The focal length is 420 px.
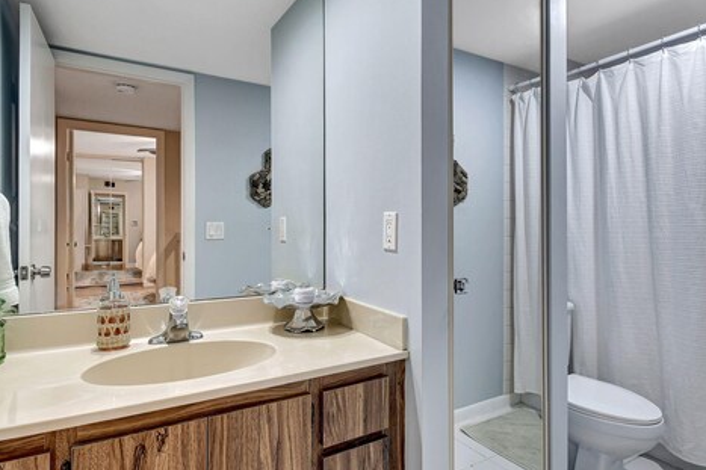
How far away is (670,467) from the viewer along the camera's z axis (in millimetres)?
2096

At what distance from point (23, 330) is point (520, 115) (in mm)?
1787

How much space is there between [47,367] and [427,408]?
1.03 metres

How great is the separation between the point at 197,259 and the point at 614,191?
211cm

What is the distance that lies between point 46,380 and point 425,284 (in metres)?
0.99

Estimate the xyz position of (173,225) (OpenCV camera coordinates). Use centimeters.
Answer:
(-64, -4, 155)

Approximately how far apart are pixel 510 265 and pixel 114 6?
1650mm

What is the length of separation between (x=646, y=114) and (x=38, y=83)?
261cm

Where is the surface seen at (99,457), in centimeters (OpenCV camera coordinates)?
(-52, 45, 92)

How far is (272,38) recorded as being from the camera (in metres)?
1.71

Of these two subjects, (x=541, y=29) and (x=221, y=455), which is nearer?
(x=221, y=455)

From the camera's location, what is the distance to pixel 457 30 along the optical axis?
1310mm

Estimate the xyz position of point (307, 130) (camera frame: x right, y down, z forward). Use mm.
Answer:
(-181, -430, 1720)

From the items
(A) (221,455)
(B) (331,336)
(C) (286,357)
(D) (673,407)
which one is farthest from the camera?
(D) (673,407)

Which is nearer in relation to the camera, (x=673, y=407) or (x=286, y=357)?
(x=286, y=357)

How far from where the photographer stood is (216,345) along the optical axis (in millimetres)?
1418

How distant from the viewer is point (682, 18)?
2.02m

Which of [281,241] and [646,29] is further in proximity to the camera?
[646,29]

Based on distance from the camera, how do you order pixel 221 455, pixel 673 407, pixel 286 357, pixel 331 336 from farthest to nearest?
pixel 673 407 → pixel 331 336 → pixel 286 357 → pixel 221 455

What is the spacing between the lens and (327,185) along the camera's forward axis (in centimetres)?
170

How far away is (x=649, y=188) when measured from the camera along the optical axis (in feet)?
6.80

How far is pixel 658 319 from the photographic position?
205 cm

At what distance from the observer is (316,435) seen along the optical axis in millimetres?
1165
